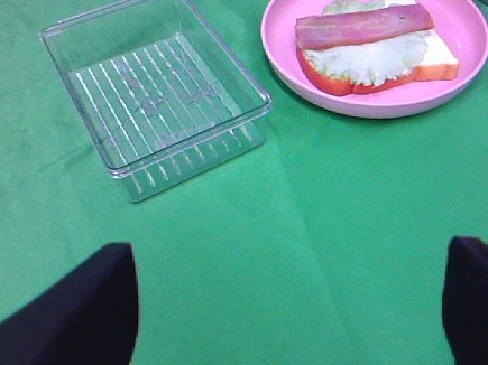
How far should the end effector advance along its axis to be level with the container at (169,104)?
37.4 centimeters.
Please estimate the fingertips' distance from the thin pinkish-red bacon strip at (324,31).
41.7 centimeters.
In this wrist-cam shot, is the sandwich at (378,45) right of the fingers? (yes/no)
Yes.
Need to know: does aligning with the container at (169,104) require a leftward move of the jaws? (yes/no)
Yes.
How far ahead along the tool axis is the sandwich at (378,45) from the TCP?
39.8 centimeters.
